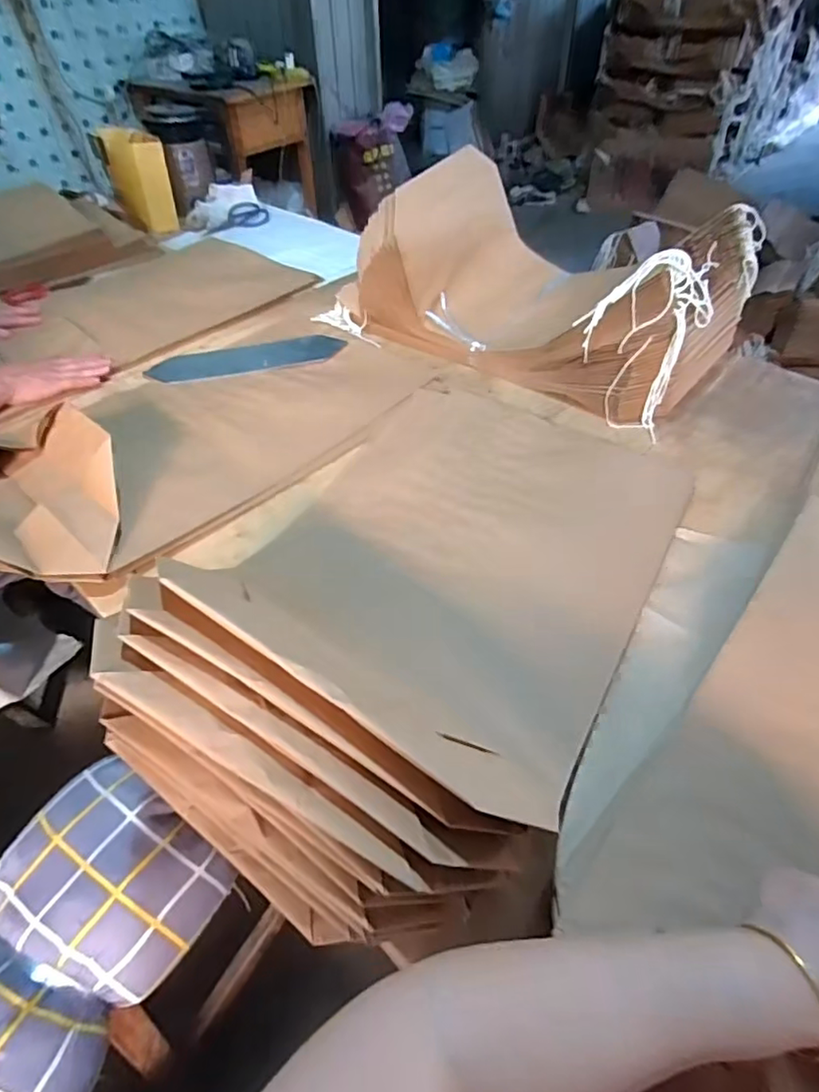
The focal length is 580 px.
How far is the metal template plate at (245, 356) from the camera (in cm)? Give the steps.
Opposite edges: (144, 374), (347, 343)
Physical span ~ 36.0 cm
Span in pixels = sqrt((347 - 144)**2 + (374 - 343)**2) = 205 px
Depth = focal length * physical span / span in pixels = 580 * 36.0 / 205 = 101.9 cm
